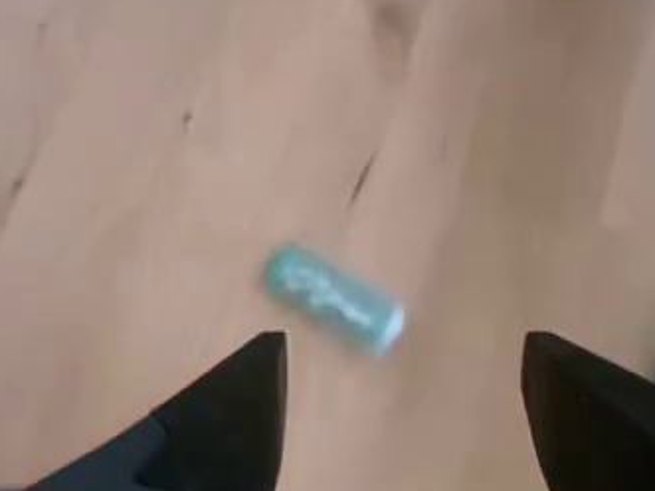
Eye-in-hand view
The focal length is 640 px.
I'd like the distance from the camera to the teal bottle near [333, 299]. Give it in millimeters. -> 292 millimeters
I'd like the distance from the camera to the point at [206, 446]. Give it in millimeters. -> 75 millimeters
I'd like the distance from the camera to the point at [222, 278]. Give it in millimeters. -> 278 millimeters
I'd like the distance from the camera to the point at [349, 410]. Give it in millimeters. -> 291 millimeters
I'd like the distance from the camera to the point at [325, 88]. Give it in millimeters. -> 326 millimeters
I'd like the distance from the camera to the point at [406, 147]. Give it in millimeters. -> 337 millimeters
